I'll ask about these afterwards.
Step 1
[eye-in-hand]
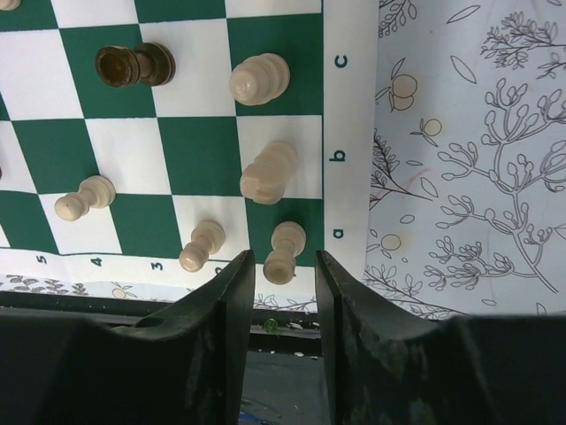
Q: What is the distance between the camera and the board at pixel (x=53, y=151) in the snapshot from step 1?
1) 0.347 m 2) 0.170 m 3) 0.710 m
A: 2) 0.170 m
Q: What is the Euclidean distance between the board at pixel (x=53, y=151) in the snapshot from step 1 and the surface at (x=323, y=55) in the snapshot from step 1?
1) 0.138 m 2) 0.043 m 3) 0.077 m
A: 1) 0.138 m
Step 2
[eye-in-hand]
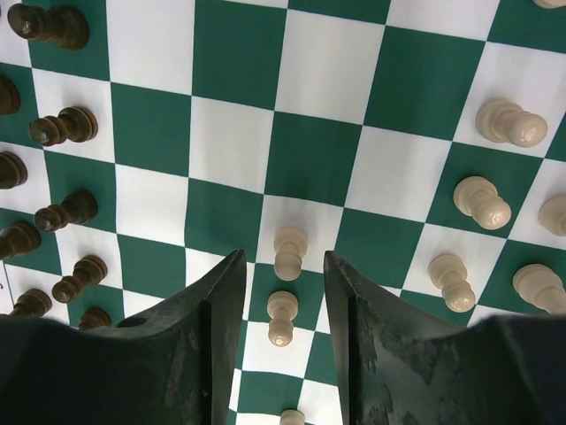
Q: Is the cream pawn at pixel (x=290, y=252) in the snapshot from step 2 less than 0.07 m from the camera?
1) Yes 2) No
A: 2) No
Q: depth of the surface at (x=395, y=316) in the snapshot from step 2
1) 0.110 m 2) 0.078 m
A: 2) 0.078 m
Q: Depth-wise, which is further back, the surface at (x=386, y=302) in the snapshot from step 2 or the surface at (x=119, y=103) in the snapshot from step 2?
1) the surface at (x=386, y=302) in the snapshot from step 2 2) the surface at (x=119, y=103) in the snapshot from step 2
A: 2) the surface at (x=119, y=103) in the snapshot from step 2
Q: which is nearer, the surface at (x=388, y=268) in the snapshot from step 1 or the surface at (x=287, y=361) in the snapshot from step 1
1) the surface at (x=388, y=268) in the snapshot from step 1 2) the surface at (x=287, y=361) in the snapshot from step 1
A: 1) the surface at (x=388, y=268) in the snapshot from step 1
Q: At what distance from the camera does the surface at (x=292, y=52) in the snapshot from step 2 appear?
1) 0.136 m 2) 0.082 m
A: 1) 0.136 m
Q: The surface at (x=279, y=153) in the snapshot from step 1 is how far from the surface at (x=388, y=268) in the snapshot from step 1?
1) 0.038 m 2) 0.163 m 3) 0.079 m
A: 3) 0.079 m
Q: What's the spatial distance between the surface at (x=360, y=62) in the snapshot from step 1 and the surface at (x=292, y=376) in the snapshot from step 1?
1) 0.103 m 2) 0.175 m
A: 2) 0.175 m
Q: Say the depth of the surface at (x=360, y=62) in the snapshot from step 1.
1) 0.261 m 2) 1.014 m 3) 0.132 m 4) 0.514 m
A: 3) 0.132 m
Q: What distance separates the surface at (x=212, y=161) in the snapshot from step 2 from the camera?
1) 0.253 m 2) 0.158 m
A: 2) 0.158 m
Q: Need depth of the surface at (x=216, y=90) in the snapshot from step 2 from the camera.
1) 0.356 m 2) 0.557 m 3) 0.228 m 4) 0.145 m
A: 4) 0.145 m
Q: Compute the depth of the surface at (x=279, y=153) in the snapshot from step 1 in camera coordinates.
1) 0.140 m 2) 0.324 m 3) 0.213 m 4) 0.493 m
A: 1) 0.140 m
